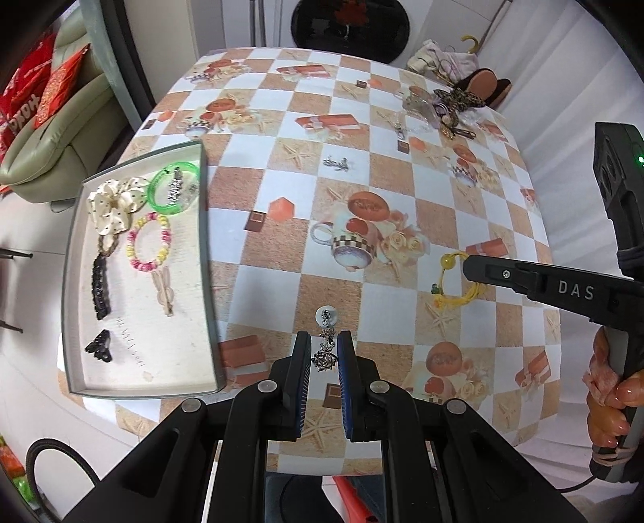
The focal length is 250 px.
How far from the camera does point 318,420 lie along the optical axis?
8.62 inches

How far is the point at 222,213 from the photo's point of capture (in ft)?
0.88

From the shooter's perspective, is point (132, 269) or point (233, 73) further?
point (233, 73)

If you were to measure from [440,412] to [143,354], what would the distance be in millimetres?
274

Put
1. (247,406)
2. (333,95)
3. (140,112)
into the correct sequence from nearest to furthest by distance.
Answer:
(247,406), (333,95), (140,112)

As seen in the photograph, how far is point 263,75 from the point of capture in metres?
0.35

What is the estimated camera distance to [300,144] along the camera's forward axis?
0.31 meters

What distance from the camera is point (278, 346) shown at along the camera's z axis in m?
0.24

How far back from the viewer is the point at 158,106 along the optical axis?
12.01 inches

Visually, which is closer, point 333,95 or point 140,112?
point 333,95

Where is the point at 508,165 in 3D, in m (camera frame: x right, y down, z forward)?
(0.388, -0.230, 0.380)

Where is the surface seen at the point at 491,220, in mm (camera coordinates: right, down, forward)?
(265, -86, 324)

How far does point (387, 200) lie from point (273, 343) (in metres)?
0.22

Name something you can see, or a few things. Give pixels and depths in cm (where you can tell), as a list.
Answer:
- silver drop earring (326, 342)
- table (403, 193): 30.8 cm

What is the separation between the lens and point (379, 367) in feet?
0.80

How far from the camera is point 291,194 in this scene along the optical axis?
0.28m

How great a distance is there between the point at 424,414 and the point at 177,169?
13.81 inches

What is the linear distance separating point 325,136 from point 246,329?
0.914ft
